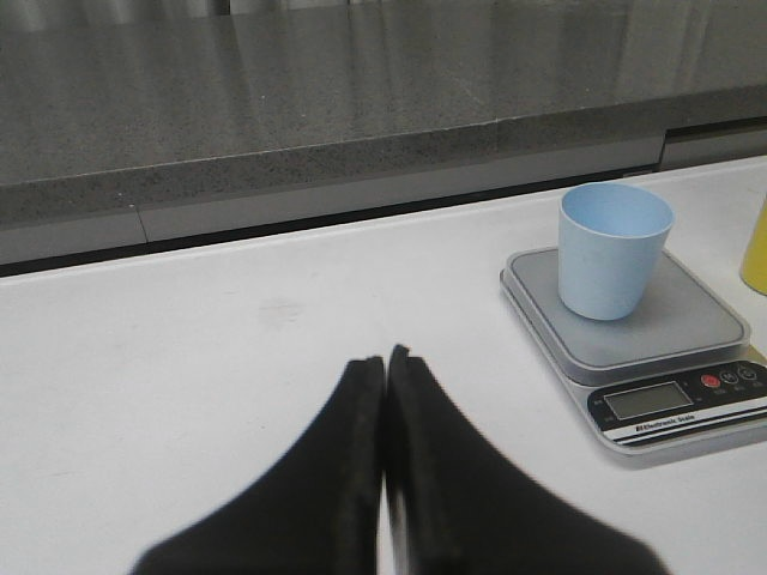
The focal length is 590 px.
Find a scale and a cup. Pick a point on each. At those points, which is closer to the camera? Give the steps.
Scale: at (694, 313), depth ≈ 44.8 cm
Cup: at (611, 248), depth ≈ 40.1 cm
Depths: 40.1 < 44.8
Closer: cup
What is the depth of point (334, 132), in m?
0.61
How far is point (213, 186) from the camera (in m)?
0.58
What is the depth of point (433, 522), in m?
0.07
